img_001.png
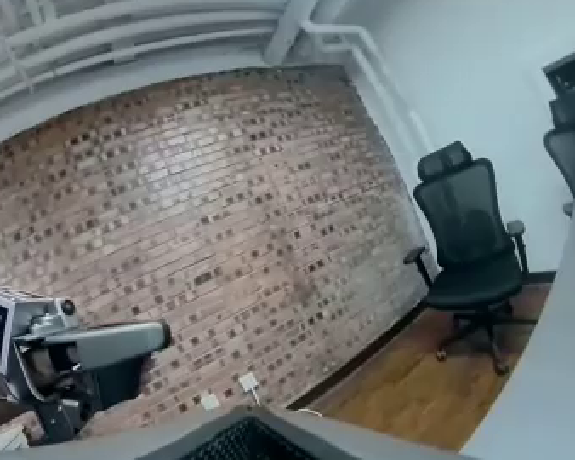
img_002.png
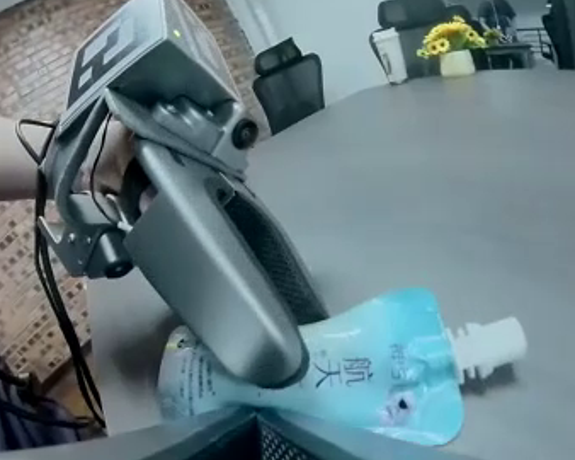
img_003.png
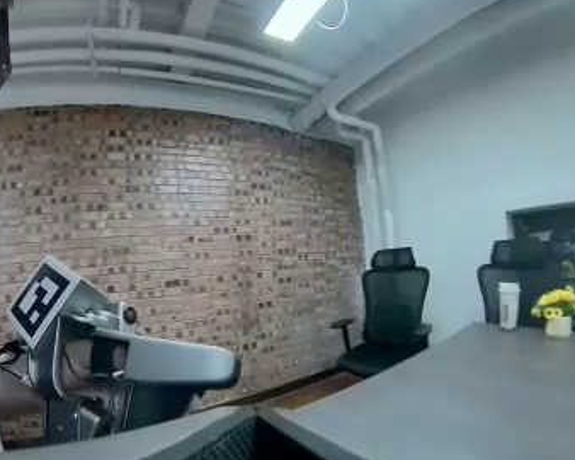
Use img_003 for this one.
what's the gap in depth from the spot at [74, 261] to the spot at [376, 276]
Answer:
roughly 0.65 meters
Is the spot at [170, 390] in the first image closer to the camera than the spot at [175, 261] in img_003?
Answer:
yes
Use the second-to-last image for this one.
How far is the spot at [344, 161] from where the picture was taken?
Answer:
roughly 0.34 meters
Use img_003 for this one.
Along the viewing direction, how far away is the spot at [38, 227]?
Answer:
roughly 1.14 meters
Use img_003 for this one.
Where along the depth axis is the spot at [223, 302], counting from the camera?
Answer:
roughly 1.72 meters
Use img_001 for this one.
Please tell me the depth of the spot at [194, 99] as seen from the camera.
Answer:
roughly 1.59 meters
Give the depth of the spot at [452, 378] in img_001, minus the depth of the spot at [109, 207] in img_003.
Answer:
-0.32 meters
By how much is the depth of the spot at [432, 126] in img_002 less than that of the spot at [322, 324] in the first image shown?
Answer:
1.24 meters
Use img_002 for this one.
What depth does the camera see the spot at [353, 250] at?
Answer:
roughly 0.18 meters
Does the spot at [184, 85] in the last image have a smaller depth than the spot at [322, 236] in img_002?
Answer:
no
